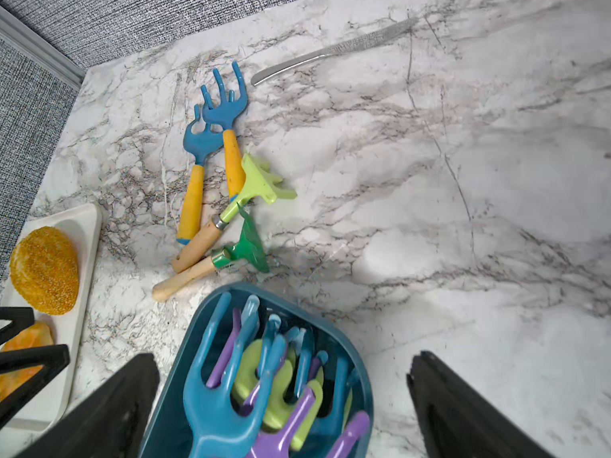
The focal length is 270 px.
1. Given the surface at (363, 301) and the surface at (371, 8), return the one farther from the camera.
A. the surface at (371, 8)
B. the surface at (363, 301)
A
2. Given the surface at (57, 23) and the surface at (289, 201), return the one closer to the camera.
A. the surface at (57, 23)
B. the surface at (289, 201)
B
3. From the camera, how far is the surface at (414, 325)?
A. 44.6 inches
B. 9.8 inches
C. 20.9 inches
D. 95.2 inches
B
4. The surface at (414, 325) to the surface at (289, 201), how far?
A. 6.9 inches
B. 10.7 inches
A
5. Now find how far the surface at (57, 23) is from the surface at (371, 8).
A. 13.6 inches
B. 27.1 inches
B
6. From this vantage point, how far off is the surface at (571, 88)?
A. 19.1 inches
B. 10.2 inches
B
